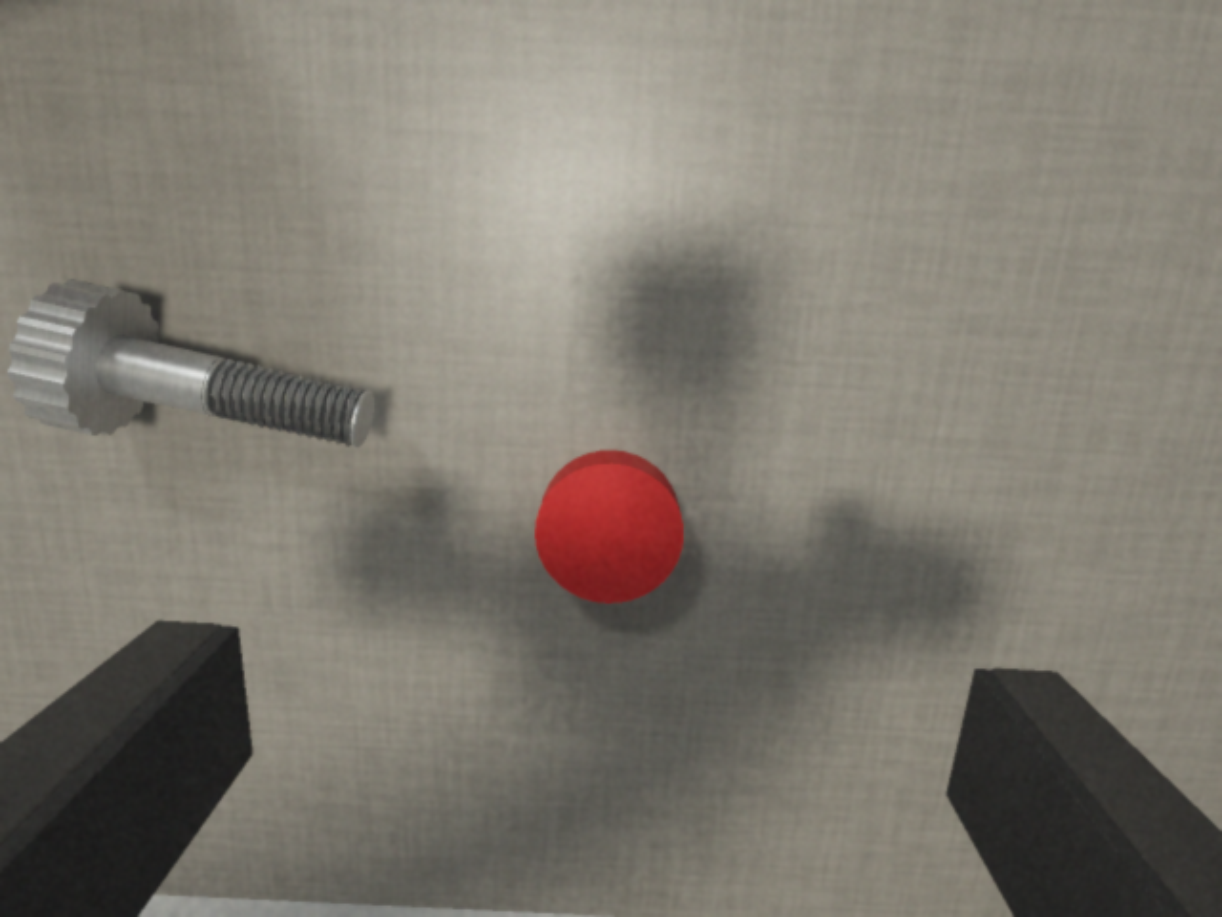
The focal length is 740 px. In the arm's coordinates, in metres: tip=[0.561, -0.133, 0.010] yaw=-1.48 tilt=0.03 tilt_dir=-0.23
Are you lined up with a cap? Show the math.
Cap: at (610, 528)
Going straight down, the gripper lands at: (610, 481)
Error right in the picture ~ 0.000 m
Error up in the picture ~ -0.014 m
Picture right, in the arm's axes = (cos(yaw), sin(yaw)) = (cos(-1.48), sin(-1.48)) = (0.091, -0.996)
Picture up, in the arm's axes = (-sin(yaw), cos(yaw)) = (0.996, 0.091)
Move = error right * picture right + error up * picture up = 0.000 * (0.091, -0.996) + (-0.014) * (0.996, 0.091) = (-0.014, -0.001) m
Goal = tip + move = (0.561, -0.133) + (-0.014, -0.001) = (0.547, -0.134) m
Length of the move = sqrt((-0.014)**2 + (-0.001)**2) = 0.014 m
Lined up (within 0.02 m)? 0.014 < 0.02, so yes
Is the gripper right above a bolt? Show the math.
Bolt: at (107, 363)
Going straight down, the gripper lands at: (610, 481)
Error right in the picture ~ -0.127 m
Error up in the picture ~ 0.028 m
Picture right, in the arm's axes = (cos(yaw), sin(yaw)) = (cos(-1.48), sin(-1.48)) = (0.091, -0.996)
Picture up, in the arm's axes = (-sin(yaw), cos(yaw)) = (0.996, 0.091)
Move = error right * picture right + error up * picture up = -0.127 * (0.091, -0.996) + 0.028 * (0.996, 0.091) = (0.016, 0.129) m
Goal = tip + move = (0.561, -0.133) + (0.016, 0.129) = (0.577, -0.004) m
Length of the move = sqrt(0.016**2 + 0.129**2) = 0.130 m
Lined up (within 0.02 m)? 0.130 >= 0.02, so no
